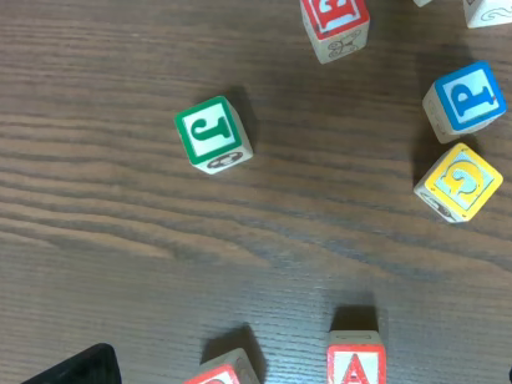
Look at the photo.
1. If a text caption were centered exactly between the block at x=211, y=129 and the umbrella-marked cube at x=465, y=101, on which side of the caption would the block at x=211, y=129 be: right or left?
Left
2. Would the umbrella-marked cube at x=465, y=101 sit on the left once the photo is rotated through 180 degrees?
Yes
